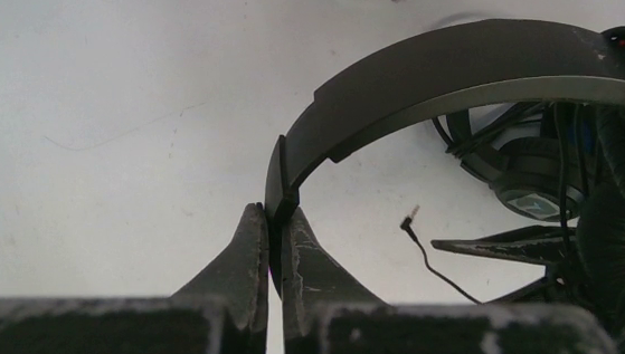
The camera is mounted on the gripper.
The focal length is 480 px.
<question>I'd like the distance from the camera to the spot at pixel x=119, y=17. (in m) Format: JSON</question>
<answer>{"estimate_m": 0.495}</answer>
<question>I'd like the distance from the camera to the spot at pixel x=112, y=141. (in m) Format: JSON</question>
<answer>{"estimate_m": 0.481}</answer>
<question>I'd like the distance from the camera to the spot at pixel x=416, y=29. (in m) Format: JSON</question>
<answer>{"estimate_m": 0.556}</answer>
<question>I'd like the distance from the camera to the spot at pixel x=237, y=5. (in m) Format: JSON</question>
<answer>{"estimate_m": 0.521}</answer>
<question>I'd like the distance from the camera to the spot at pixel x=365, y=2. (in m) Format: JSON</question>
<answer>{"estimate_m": 0.548}</answer>
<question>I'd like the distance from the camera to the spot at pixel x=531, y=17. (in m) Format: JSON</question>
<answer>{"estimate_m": 0.585}</answer>
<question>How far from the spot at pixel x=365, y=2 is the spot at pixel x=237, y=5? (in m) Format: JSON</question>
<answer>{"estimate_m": 0.146}</answer>
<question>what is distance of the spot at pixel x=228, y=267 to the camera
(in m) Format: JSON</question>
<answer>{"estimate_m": 0.094}</answer>
